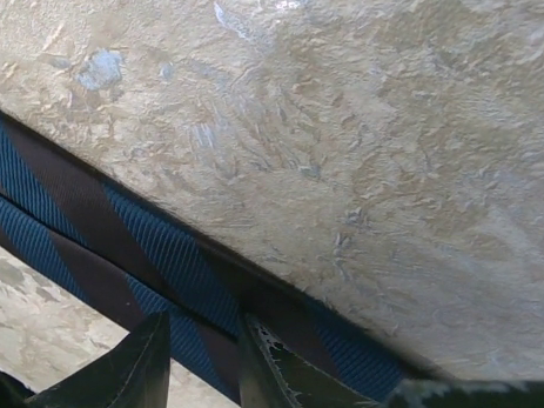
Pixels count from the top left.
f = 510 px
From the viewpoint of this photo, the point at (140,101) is 0.12 meters away.
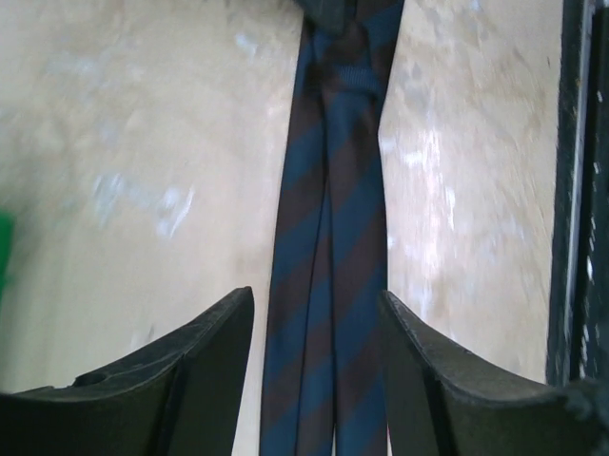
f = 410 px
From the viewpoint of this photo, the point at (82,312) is 0.26 meters away.
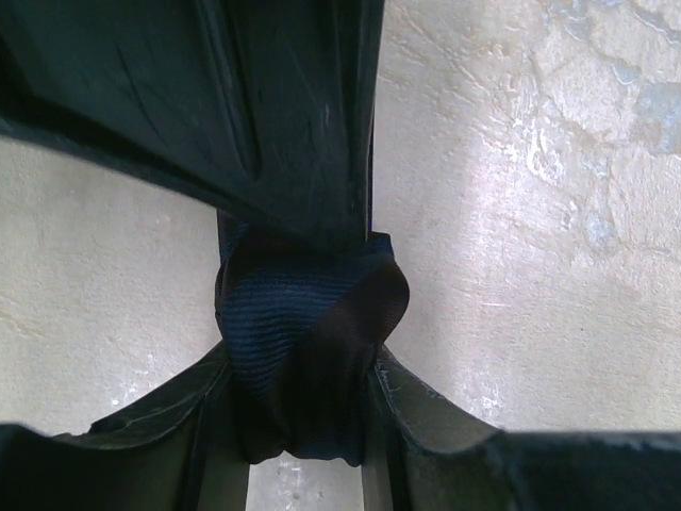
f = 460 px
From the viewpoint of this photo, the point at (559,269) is 0.16 meters away.
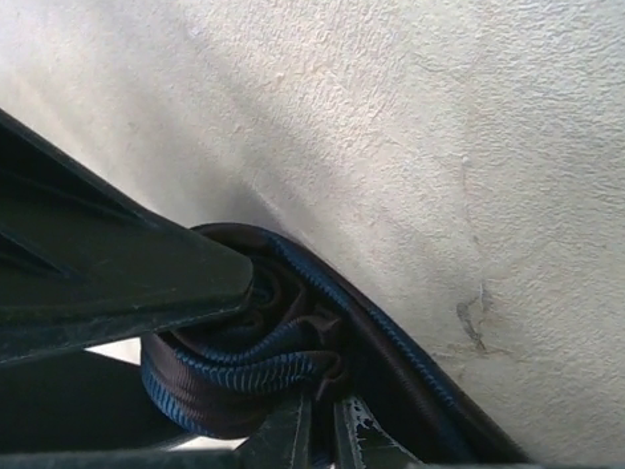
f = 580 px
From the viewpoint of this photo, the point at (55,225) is 0.12 meters away.
